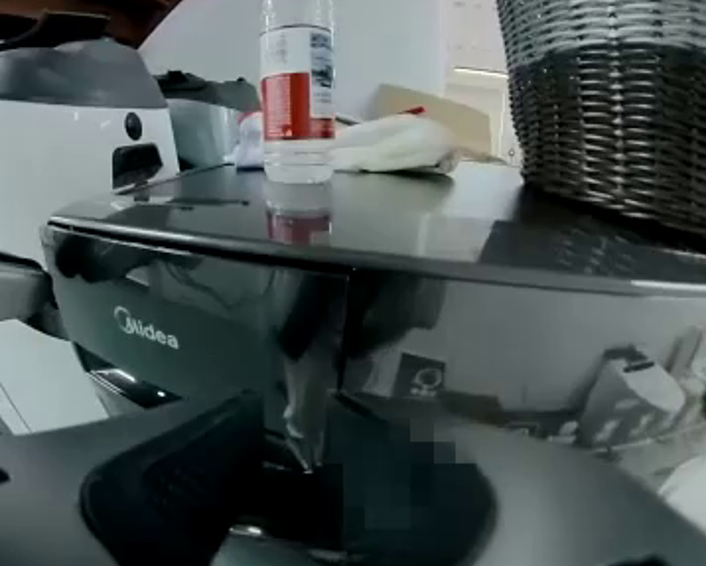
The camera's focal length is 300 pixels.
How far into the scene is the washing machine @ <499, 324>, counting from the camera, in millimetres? ~112mm
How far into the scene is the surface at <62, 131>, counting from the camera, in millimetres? ~263mm
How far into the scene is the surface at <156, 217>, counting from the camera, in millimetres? ~123mm
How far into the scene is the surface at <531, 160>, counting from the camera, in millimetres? ~280mm
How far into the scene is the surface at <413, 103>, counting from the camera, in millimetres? ~1281mm
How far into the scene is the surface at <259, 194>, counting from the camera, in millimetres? ~170mm
